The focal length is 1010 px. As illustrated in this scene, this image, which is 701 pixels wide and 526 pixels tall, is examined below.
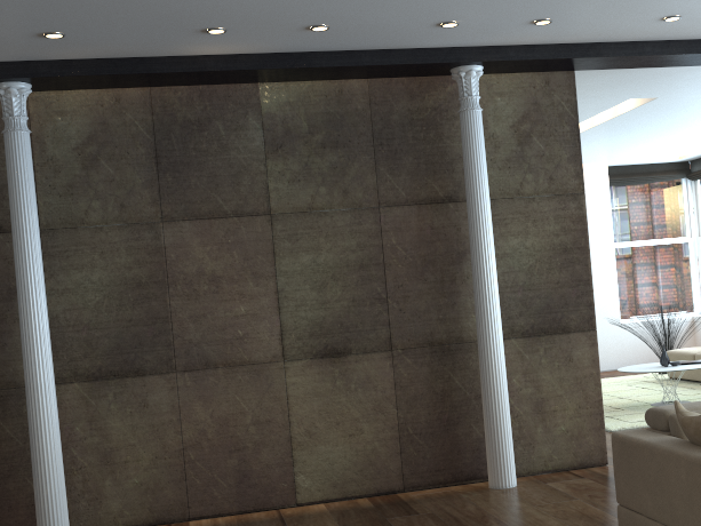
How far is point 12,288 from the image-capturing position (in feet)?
21.9

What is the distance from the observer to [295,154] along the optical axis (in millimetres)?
7022

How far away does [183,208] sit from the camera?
6886 millimetres

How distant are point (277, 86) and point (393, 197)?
1.10 m

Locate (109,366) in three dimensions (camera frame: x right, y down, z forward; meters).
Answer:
(-1.58, 0.68, 6.76)

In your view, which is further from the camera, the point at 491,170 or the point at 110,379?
the point at 491,170

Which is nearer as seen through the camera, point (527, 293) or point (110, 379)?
point (110, 379)

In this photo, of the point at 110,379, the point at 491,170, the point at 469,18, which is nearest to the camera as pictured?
the point at 469,18

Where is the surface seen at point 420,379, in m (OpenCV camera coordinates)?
(0.49, 0.82, 7.08)

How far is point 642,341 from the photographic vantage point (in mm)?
14549

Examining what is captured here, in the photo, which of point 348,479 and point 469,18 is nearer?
point 469,18

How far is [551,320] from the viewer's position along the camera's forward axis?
7.26 m

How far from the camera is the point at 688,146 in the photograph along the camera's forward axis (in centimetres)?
1330

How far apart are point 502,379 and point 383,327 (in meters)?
0.90

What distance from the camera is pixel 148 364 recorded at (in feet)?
22.3

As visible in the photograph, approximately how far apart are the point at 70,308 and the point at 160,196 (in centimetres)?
94

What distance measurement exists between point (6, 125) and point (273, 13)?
6.38 ft

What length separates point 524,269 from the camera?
285 inches

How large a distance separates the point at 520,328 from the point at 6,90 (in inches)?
147

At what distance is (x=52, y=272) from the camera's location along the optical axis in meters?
6.73

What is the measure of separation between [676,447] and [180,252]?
365 cm

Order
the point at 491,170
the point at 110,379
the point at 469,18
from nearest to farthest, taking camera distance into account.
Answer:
the point at 469,18, the point at 110,379, the point at 491,170

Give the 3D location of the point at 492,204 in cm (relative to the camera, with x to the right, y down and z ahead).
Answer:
(102, -42, 723)
